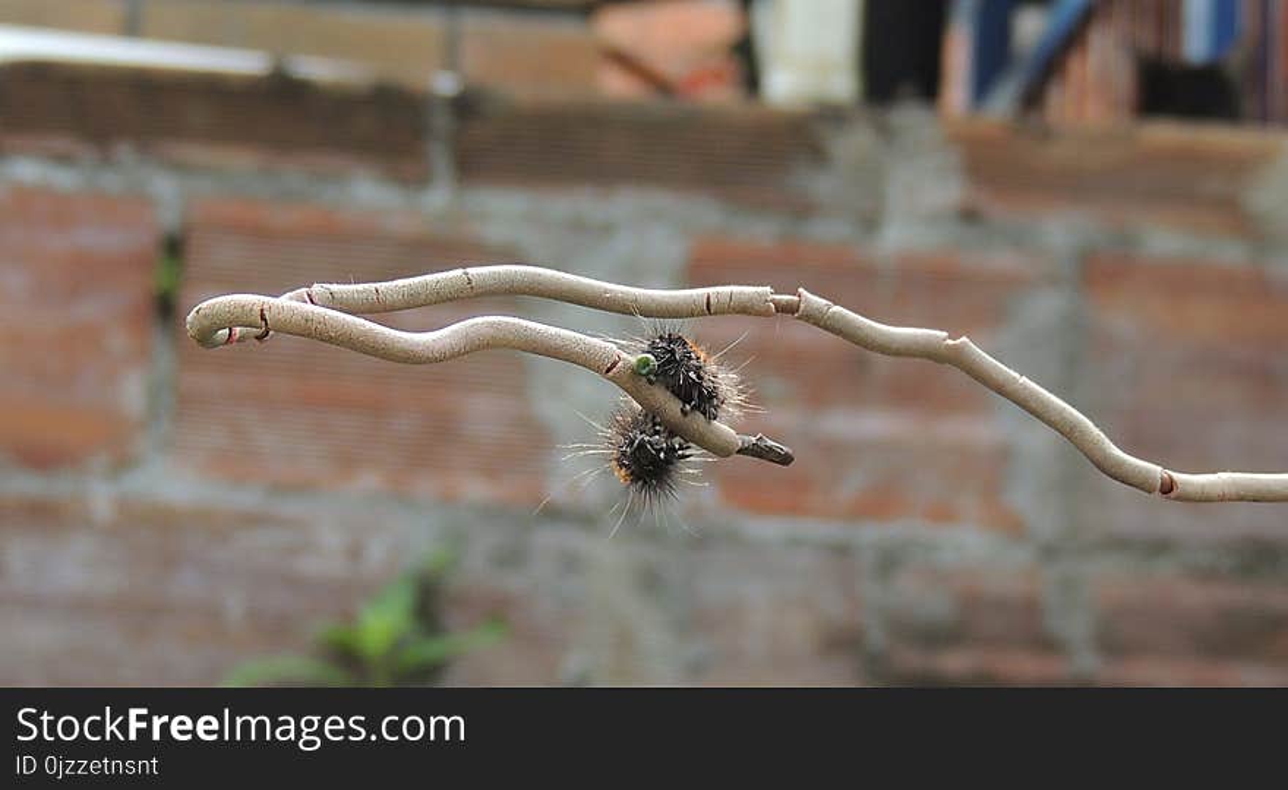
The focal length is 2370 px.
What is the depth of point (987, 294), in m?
1.801
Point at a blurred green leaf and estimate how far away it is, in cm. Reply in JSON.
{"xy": [289, 672], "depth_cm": 169.9}
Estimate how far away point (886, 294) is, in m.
1.788
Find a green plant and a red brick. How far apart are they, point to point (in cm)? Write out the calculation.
Green plant: at (382, 640), depth: about 169.5 cm
Red brick: at (347, 388), depth: about 174.9 cm
Gap across the image: about 18.3 cm
Depth gap = 174.9 - 169.5 = 5.4 cm
Total distance = sqrt(gap across the image^2 + depth gap^2) = sqrt(18.3^2 + 5.4^2) = 19.1 cm
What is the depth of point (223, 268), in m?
1.750
